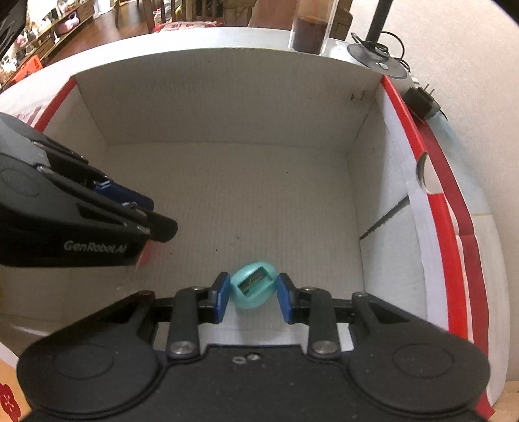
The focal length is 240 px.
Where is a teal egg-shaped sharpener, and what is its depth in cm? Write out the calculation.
Location: (253, 283)
Edge pixels: (244, 266), (263, 303)
Size in the image = √((263 − 244)² + (303 − 266)²) = 42 px
True size ≈ 2.6 cm
Distance = focal length × true size ÷ size in the image = 240 × 2.6 ÷ 42 = 14.9 cm
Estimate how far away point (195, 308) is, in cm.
8.1
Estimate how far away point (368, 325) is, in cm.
6.5
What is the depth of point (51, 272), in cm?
14.4
